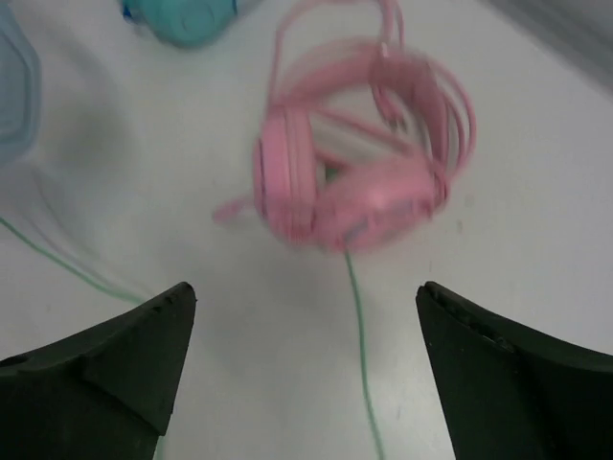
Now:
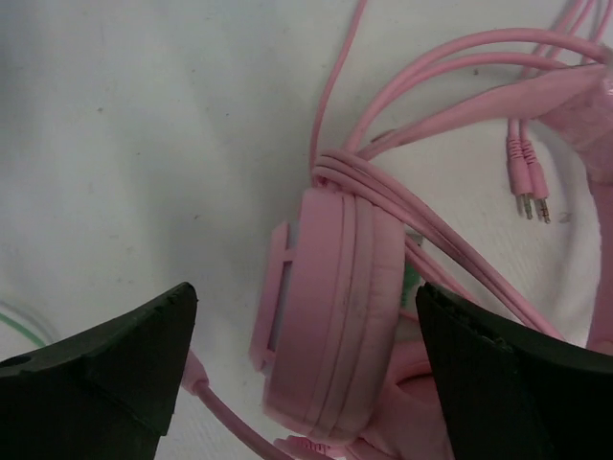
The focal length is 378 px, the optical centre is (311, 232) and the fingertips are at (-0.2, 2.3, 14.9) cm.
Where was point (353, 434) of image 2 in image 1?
[311, 206]
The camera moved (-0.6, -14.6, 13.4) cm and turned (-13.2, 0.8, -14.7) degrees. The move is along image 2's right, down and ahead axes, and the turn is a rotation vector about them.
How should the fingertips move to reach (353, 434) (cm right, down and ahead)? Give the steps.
Match in image 1: (311, 206)
Lens distortion: small
Corrected for the turn = (311, 206) rotated by (13.2, -0.8, 14.7) degrees = (324, 117)
Parallax in y = 117 - 434 = -317 px
Pixels from centre = 117 - 232 = -115 px
Depth = (focal length * move down - pixels from centre * move ahead) / parallax = (378 * (-14.6) - (-115) * 13.4) / (-317) = (-5518.8 - (-1541)) / (-317) = -3977.8 / (-317) = 12.5 cm
Right of the camera = (x - centre x) * depth / focal length = (353 - 311) * 12.5 / 378 = 1.4 cm
Down from the camera = (y - centre y) * depth / focal length = (434 - 232) * 12.5 / 378 = 6.7 cm
From the fingertips = (right, down, depth) - fingertips = (1.4, 6.7, 12.5) - (-0.2, 2.3, 14.9) = (1.6, 4.4, -2.4) cm
Would the fingertips close on that exact spot? maybe
